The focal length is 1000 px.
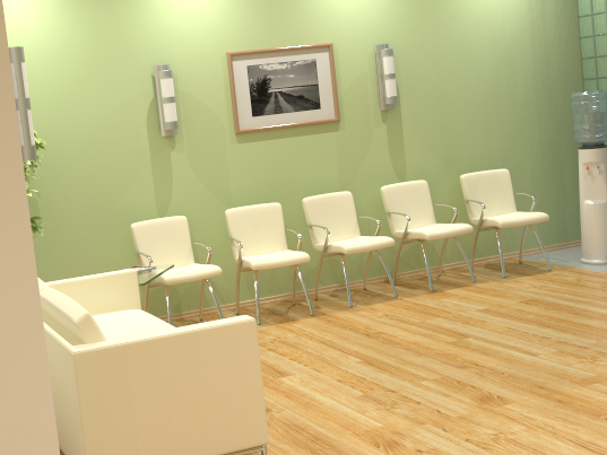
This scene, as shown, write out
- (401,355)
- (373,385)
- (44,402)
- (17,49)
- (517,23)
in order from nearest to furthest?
(44,402)
(17,49)
(373,385)
(401,355)
(517,23)

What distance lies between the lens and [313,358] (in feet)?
22.1

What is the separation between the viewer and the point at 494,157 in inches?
379

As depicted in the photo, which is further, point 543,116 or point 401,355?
point 543,116

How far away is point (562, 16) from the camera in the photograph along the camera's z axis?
9841mm

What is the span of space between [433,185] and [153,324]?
4.23m

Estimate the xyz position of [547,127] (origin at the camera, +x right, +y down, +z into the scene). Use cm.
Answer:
(232, -97, 986)

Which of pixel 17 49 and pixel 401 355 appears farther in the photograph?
pixel 401 355

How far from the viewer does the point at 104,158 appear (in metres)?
7.99

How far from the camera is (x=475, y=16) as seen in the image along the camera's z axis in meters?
9.42

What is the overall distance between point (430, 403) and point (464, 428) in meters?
0.46

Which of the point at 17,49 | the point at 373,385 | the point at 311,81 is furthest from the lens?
the point at 311,81

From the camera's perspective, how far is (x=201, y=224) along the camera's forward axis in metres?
8.40

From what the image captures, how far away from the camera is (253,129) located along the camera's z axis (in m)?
8.52

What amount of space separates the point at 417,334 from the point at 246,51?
288cm

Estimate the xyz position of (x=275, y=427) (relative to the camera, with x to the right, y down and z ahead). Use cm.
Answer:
(-15, 107, 539)

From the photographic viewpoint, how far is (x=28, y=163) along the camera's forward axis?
23.0 feet

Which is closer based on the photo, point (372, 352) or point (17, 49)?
point (17, 49)

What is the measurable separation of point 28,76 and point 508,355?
414cm

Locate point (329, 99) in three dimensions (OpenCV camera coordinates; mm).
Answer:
(224, -1121, 8832)

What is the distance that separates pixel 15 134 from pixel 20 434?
1150 millimetres

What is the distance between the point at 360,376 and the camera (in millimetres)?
6222

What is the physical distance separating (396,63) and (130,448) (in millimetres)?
5509
